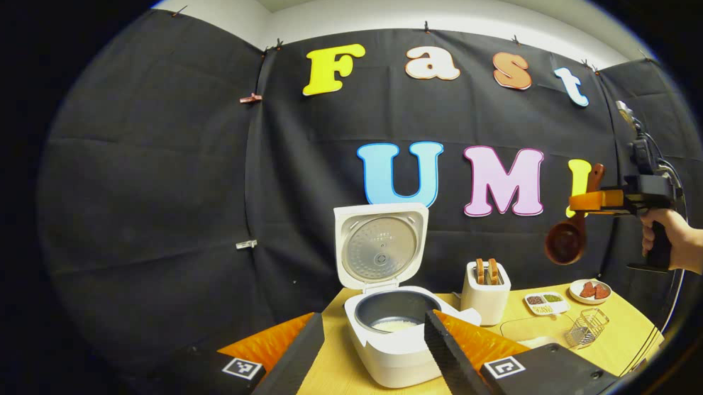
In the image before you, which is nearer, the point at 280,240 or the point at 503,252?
the point at 503,252

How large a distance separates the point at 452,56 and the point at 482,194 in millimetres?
713

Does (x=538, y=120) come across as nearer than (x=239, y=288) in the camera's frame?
Yes

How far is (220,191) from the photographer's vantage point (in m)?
0.81

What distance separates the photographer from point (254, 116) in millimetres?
944

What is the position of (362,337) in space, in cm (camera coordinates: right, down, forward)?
(1.5, 31.2, 36.7)

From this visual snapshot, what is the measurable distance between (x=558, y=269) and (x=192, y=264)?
1410 millimetres

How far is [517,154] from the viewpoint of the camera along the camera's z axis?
2.269 ft

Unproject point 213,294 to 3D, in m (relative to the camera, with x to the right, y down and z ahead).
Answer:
(-0.555, 0.412, 0.692)

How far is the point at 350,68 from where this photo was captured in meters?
0.86

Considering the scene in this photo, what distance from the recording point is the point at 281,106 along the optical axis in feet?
3.07

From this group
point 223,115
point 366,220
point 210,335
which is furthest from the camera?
point 223,115

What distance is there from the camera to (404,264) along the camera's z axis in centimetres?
59.3

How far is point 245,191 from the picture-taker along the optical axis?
3.064 ft

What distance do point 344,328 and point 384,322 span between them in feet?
0.46

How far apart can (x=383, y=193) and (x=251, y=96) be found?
2.651ft

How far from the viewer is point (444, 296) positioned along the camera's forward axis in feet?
2.48
